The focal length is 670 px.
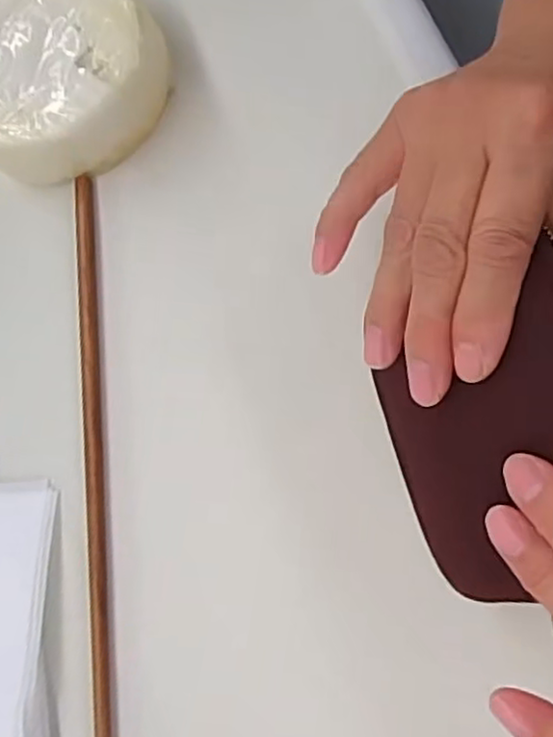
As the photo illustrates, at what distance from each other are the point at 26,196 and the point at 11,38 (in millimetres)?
66

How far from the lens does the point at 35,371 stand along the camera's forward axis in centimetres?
30.6

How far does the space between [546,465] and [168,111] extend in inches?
9.17

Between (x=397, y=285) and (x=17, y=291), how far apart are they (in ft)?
0.591

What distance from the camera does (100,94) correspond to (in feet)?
0.922

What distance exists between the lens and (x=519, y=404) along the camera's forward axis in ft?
0.639

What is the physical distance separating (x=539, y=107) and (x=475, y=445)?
0.107 meters

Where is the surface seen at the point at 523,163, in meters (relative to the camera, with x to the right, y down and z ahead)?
(0.073, -0.061, 0.183)

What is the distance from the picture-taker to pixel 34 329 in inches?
12.25

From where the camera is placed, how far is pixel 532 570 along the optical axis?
18.5 centimetres

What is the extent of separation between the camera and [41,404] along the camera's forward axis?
0.301m

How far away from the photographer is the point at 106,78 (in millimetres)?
280

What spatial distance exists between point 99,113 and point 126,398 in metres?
0.119

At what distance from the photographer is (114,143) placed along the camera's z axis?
0.982 ft

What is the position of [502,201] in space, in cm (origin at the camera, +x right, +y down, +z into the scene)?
(6.7, -5.0, 18.5)

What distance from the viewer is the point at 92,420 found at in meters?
0.294

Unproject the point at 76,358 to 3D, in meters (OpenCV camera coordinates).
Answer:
(-0.080, -0.007, 0.302)
